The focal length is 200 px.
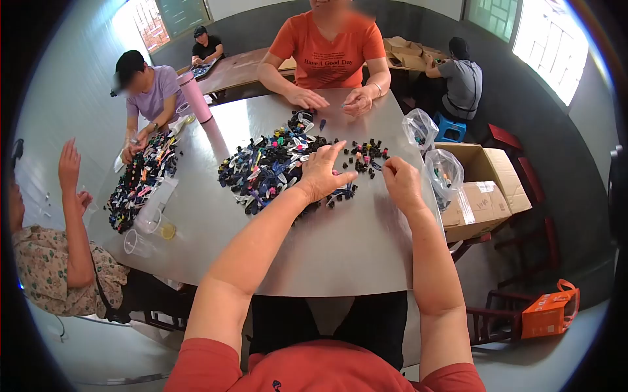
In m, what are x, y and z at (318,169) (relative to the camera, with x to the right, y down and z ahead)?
(-0.002, -0.054, 0.379)

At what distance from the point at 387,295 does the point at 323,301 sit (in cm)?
18.8

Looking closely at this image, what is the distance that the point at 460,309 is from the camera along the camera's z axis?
9.94 inches

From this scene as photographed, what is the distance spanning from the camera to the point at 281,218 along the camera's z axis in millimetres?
334

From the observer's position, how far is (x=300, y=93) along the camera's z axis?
58.6 centimetres

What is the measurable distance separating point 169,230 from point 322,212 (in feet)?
1.378

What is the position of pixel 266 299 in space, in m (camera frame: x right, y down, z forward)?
(-0.149, 0.288, 0.511)

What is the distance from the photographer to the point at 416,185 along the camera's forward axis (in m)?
0.345

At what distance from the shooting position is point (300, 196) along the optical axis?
0.355 m

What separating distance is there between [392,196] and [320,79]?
64.1 centimetres

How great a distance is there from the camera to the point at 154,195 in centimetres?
49.9

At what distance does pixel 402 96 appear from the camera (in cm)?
185.0

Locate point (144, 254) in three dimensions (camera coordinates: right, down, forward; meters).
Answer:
(-0.549, 0.175, 0.436)

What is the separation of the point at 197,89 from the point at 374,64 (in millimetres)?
680

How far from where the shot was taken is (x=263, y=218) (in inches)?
12.37

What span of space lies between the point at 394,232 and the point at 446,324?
0.762ft

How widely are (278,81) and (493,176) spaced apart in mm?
858

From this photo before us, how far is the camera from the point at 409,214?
33.3 cm
